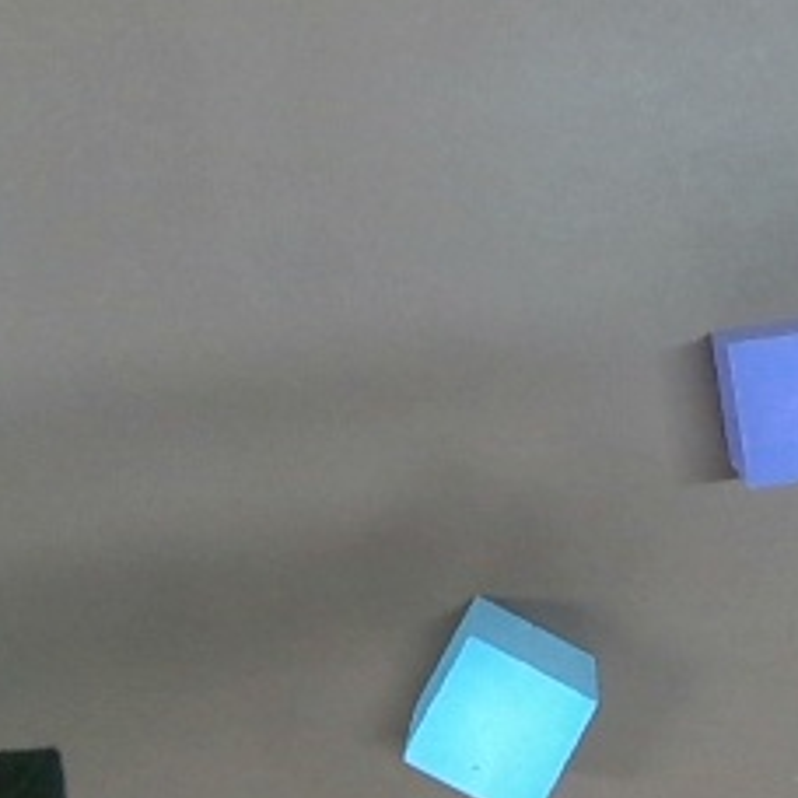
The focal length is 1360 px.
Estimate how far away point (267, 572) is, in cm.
60.5
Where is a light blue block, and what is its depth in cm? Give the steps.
Position in the image: (505, 705)
Opposite edges: (463, 789), (546, 632)
Size in the image = √((546 - 463)² + (789 - 632)²) = 178 px
Physical size ≈ 7.3 cm
Depth = focal length · physical size / size in the image = 1360 · 7.3 / 178 = 55.8 cm
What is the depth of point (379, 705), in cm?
60.8
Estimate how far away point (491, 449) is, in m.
0.603
